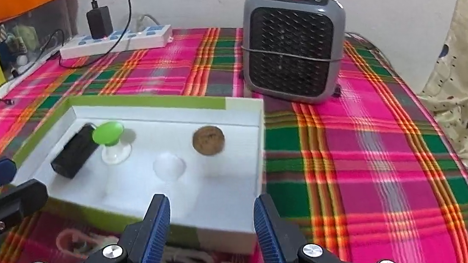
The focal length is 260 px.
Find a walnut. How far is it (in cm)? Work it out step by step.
Position in the image: (208, 140)
Edges: (192, 141), (225, 141)
Size in pixels = 225 - 192 = 33 px
Physical size ≈ 3.0 cm
Depth = focal length · physical size / size in pixels = 260 · 3.0 / 33 = 23.6 cm
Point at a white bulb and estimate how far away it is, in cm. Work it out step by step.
Position in the image: (168, 167)
Edges: (155, 160), (181, 175)
Size in pixels = √((181 - 155)² + (175 - 160)²) = 30 px
Physical size ≈ 2.7 cm
Depth = focal length · physical size / size in pixels = 260 · 2.7 / 30 = 23.4 cm
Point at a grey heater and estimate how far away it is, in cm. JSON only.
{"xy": [294, 46], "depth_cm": 25.8}
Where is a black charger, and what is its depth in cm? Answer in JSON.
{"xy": [100, 23], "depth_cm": 47.3}
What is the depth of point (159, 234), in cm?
9.6
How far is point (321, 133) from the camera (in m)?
0.259
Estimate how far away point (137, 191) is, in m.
0.219
